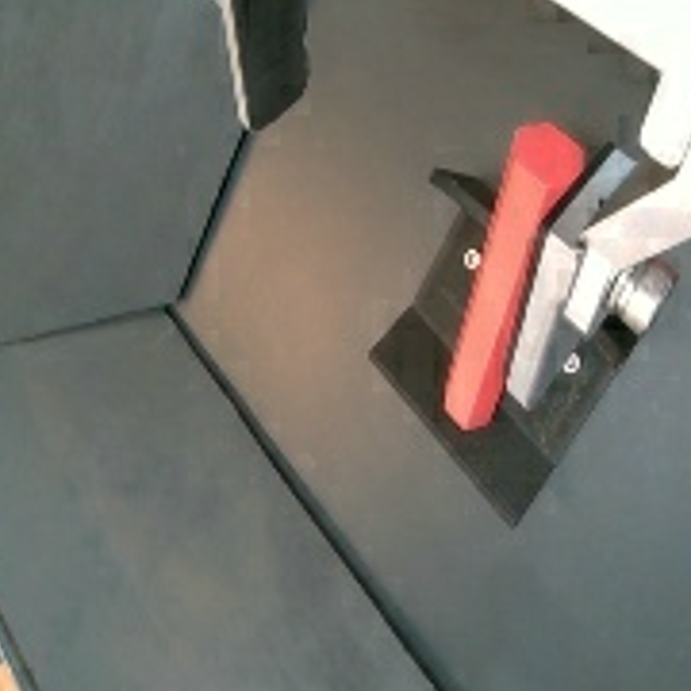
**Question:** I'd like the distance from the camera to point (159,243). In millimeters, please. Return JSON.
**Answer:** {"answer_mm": 492}

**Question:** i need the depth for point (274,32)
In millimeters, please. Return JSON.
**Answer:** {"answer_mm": 151}

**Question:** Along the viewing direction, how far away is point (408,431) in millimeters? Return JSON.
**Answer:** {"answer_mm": 419}

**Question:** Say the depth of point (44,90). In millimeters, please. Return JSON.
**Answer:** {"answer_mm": 435}

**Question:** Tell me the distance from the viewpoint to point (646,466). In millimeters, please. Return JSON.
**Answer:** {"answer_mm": 341}

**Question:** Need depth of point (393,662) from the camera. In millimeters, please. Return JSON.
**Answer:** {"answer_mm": 421}

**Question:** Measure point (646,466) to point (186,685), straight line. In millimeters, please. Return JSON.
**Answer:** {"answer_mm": 320}

